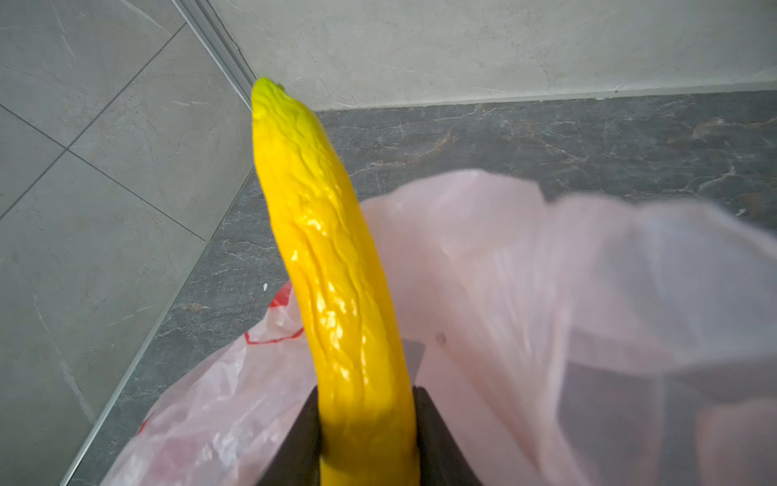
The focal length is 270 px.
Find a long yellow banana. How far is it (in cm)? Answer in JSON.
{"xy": [328, 261], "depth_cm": 7.6}
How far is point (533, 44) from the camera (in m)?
0.350
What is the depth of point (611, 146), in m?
0.311
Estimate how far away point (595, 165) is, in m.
0.306
